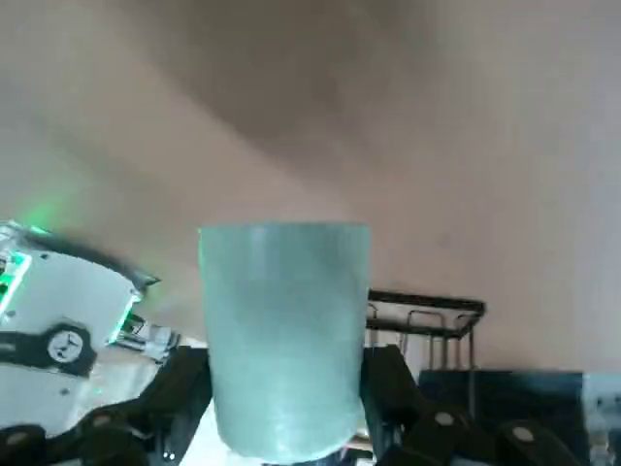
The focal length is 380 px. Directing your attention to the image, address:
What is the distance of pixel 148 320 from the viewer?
0.846 m

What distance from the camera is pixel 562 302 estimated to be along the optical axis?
16.34 inches

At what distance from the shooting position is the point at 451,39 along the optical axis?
18.3 cm

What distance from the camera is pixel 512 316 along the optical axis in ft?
1.557

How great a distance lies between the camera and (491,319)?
493mm

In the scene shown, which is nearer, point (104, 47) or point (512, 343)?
point (104, 47)

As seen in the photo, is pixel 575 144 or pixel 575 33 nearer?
pixel 575 33

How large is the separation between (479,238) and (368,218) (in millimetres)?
100

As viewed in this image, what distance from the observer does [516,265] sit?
36.1 centimetres

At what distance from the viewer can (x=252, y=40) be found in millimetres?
200

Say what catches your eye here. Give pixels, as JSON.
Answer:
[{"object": "green IKEA cup", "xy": [286, 340]}]

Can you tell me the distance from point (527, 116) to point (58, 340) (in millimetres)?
552

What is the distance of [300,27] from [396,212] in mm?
170

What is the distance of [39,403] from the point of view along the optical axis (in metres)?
0.456

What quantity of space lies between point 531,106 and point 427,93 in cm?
5.8

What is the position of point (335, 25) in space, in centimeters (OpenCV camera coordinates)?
(1.1, -10.5, 18.6)

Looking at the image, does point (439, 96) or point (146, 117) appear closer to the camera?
point (439, 96)

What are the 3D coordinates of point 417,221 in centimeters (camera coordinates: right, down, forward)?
(9.0, -1.3, 32.3)
